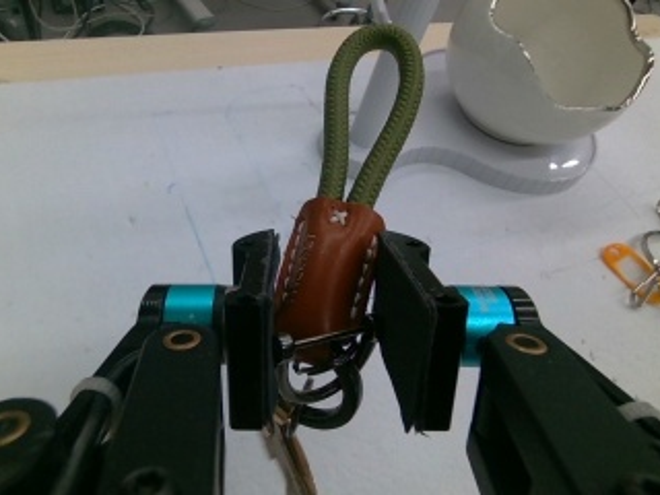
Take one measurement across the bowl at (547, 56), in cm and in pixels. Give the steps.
True size ~ 13.6 cm
Opposite edges: (448, 72), (650, 72)
Size in pixels = 650 - 448 = 202 px
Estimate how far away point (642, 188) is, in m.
0.373
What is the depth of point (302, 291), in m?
0.094
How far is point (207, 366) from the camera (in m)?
0.061
